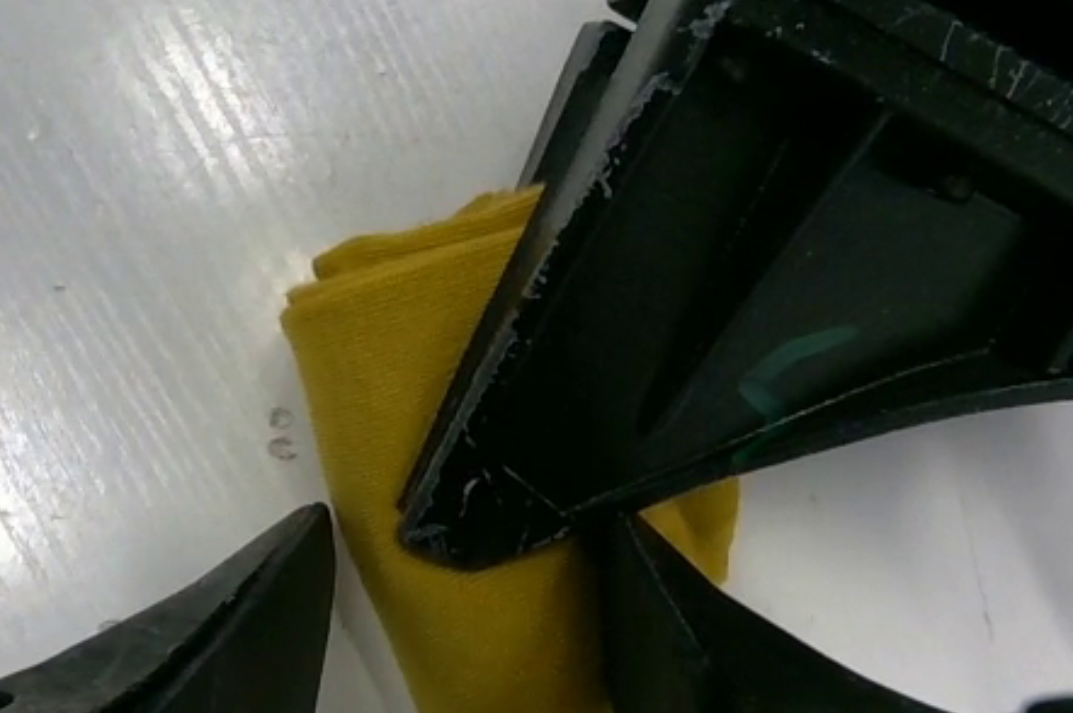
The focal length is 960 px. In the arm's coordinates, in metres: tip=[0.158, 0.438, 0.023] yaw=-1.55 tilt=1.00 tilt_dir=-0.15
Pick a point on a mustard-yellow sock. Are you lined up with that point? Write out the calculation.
Mustard-yellow sock: pixel (501, 643)
Where the gripper would land if it went straight down: (461, 533)
Gap right in the image ≈ 0.003 m
Gap up in the image ≈ -0.015 m
Image right, in the arm's axes = (cos(yaw), sin(yaw)) = (cos(-1.55), sin(-1.55)) = (0.021, -1.000)
Image up, in the arm's axes = (-sin(yaw), cos(yaw)) = (1.000, 0.021)
Move = gap right × image right + gap up × image up = 0.003 × (0.021, -1.000) + (-0.015) × (1.000, 0.021) = (-0.015, -0.003) m
Target = tip + move = (0.158, 0.438) + (-0.015, -0.003) = (0.143, 0.435) m
Length of the move = √((-0.015)² + (-0.003)²) = 0.015 m
Lined up (within 0.02 m)? 0.015 < 0.02, so yes
